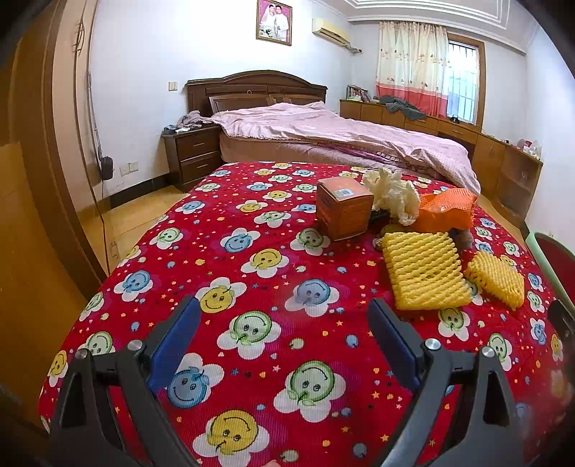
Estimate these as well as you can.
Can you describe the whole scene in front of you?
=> I'm over a table with a red, flower-patterned cloth, and a small orange box, yellow cloths and some crumpled wrappers or bags are gathered towards its right side. Behind it is a bedroom with a wooden bed covered in a pale pink sheet, a dark bedside cabinet and a curtained window. A framed picture and an air conditioner are up on the white wall.
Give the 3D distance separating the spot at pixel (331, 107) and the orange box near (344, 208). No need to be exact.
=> Approx. 3587 millimetres.
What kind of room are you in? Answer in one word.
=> Bedroom
